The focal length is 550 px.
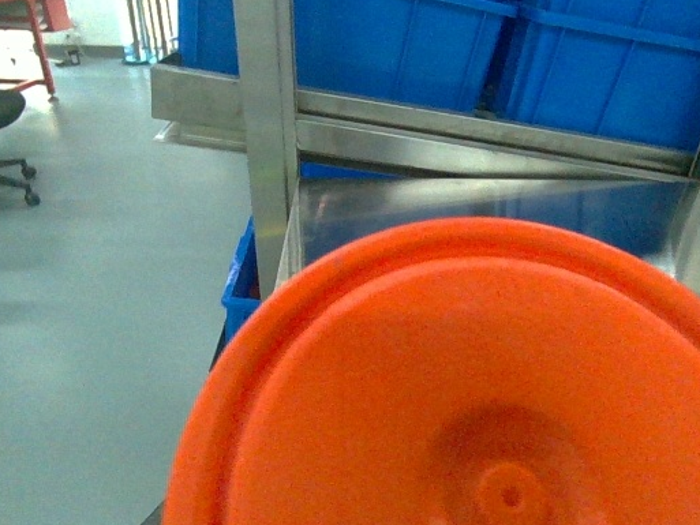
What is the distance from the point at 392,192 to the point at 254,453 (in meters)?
0.63

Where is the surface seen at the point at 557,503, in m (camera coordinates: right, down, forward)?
(0.032, 0.038, 0.083)

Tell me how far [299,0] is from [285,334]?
777mm

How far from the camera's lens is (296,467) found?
80mm

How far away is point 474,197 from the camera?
68.7 cm

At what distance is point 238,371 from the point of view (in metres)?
0.08

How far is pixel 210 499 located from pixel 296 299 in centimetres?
3.2

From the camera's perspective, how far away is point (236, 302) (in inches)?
37.67

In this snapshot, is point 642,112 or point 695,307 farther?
point 642,112

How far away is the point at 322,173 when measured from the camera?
2.569 feet

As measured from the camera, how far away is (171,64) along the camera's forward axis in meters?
0.76

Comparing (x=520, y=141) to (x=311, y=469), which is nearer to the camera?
(x=311, y=469)

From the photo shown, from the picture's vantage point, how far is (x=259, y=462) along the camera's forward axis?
0.261 ft

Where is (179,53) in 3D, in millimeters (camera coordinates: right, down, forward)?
(-243, -298, 783)

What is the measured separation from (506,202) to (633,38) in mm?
299

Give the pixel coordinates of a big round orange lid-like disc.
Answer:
(509, 415)

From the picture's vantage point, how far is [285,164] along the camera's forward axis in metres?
0.72

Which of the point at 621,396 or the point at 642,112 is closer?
the point at 621,396
